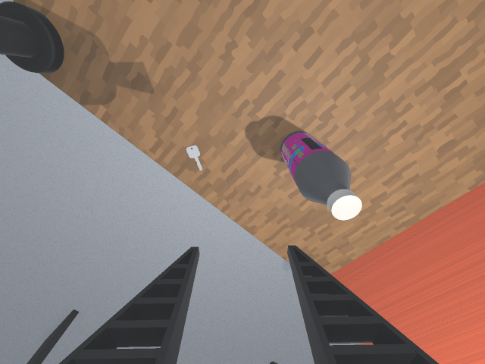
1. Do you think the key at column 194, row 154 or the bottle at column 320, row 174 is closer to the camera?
Depth-wise, of the key at column 194, row 154 and the bottle at column 320, row 174, the nearer is the bottle.
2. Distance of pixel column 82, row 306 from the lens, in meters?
Seen from the camera, pixel column 82, row 306 lies at a depth of 1.934 meters.
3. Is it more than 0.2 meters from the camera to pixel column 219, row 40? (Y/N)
Y
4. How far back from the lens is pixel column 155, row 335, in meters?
From where the picture was taken, pixel column 155, row 335 is about 0.072 meters away.
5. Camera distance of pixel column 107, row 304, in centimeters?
The z-distance from the camera to pixel column 107, row 304 is 191.2 centimeters.
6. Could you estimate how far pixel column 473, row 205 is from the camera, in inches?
The distance from the camera to pixel column 473, row 205 is 21.4 inches.
